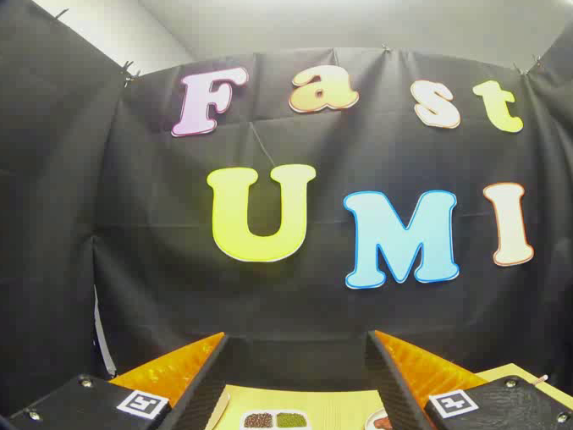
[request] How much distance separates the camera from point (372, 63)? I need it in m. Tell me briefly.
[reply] Relative to the camera, point (372, 63) sits at a depth of 0.824m.
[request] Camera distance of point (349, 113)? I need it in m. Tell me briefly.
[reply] Measured from the camera, point (349, 113) is 0.790m away.
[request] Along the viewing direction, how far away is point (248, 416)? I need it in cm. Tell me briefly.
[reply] From where the picture was taken, point (248, 416) is about 49.0cm away.
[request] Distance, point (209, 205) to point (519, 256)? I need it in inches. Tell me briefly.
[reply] The distance separating point (209, 205) and point (519, 256) is roughly 38.3in.
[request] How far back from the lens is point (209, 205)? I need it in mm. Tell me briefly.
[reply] In this image, the depth of point (209, 205) is roughly 797mm.
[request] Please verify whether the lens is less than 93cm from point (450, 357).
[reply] Yes.
